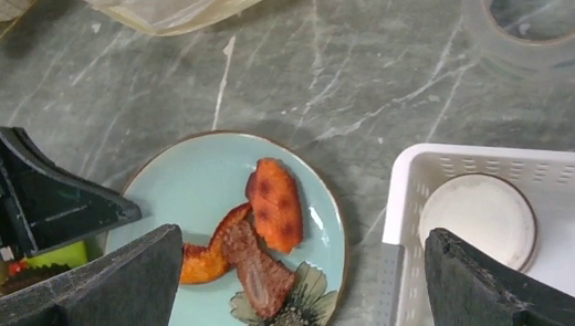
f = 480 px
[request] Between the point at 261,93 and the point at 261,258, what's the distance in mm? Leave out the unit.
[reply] 154
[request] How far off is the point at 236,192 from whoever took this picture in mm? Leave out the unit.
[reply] 410
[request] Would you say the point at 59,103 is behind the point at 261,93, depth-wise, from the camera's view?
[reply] yes
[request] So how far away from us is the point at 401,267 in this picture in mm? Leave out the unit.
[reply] 297
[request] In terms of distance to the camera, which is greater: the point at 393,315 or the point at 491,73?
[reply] point at 491,73
